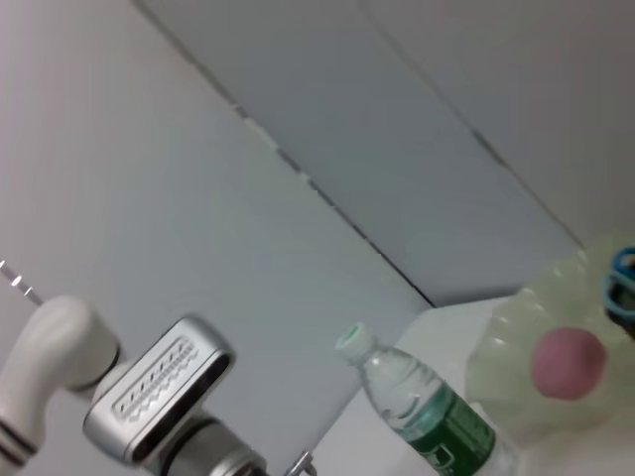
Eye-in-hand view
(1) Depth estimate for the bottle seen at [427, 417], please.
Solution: Approximately 48.6 centimeters.
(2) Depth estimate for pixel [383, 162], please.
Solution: Approximately 76.7 centimeters.
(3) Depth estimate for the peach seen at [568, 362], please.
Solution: Approximately 48.9 centimeters.
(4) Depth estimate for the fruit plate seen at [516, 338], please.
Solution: Approximately 59.4 centimeters.
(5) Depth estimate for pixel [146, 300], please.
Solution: Approximately 86.6 centimeters.
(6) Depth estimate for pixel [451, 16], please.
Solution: Approximately 51.2 centimeters.
